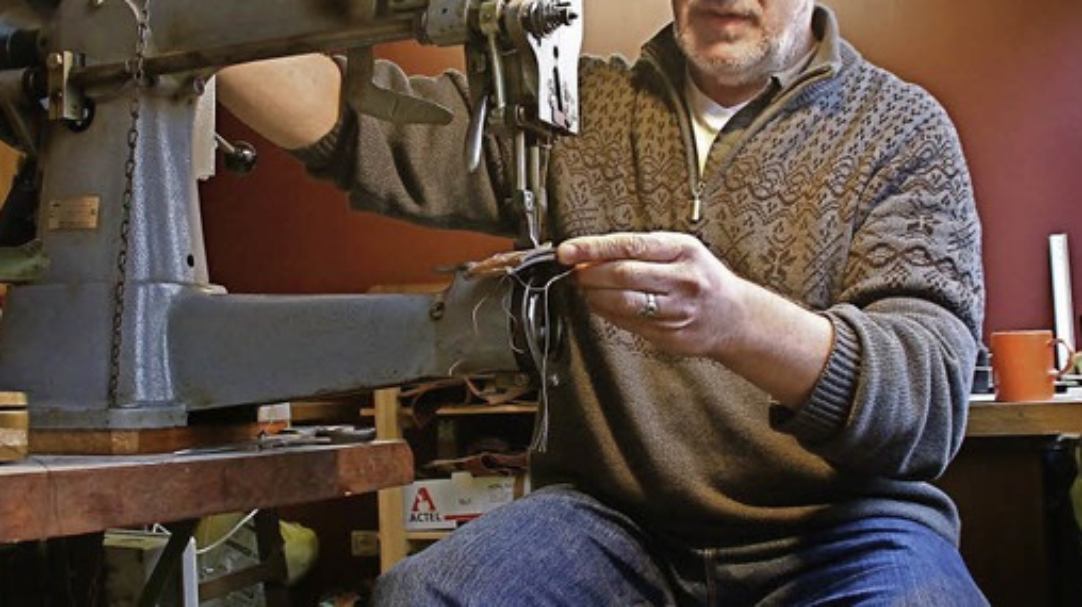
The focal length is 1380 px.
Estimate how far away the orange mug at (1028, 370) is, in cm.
229.9
